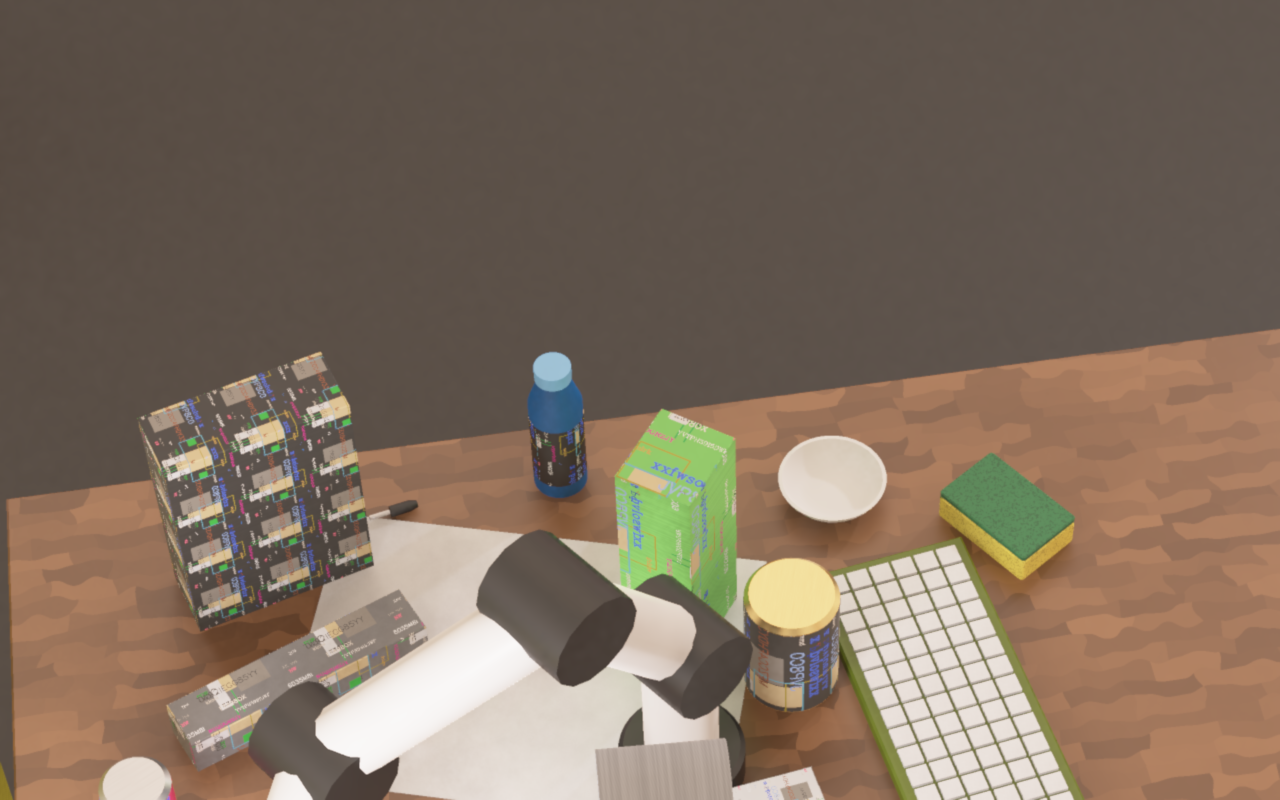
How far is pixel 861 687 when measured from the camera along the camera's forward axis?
2486mm

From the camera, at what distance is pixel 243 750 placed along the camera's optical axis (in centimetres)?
248.2

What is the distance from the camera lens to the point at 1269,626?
252.9 centimetres

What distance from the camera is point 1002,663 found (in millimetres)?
2493

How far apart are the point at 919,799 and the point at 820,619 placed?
0.512 ft

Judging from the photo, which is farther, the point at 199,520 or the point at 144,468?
the point at 144,468

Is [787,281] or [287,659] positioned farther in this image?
[787,281]

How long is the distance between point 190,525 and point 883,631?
1.801 ft

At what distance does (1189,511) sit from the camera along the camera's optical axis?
2605 millimetres

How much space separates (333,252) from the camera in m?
3.757

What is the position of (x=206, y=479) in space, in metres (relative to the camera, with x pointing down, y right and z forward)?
(0.060, -0.330, 2.425)

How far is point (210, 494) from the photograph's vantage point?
244.0 cm

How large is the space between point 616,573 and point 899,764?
0.294 metres

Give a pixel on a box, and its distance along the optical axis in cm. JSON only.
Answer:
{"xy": [680, 509], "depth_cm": 237.3}

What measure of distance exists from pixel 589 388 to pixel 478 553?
3.360ft

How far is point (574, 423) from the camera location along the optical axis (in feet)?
8.429

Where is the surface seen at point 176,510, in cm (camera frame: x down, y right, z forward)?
(8.4, -35.4, 243.6)
